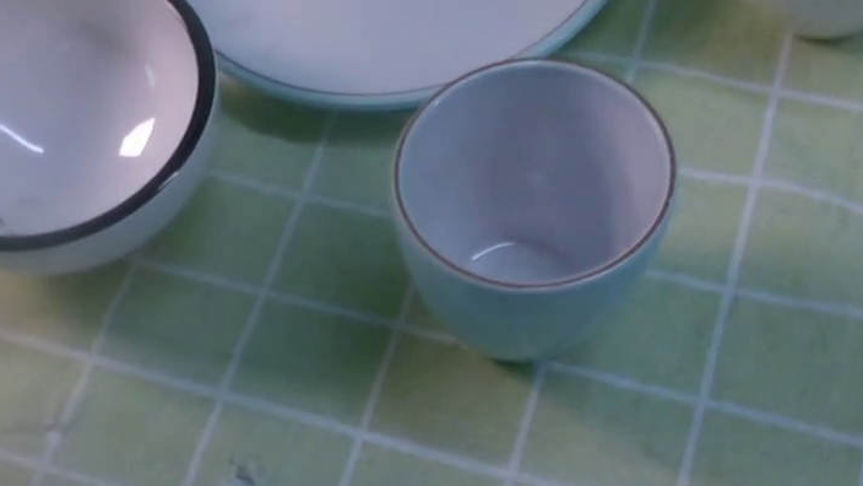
The real width of the thin-rimmed cup at (x=532, y=156) is roughly 7.9 cm.
The plate at (x=353, y=9) is at a depth of 41.2 cm.
The distance between the camera and the thin-rimmed cup at (x=532, y=156) comes out to 33.2 cm.
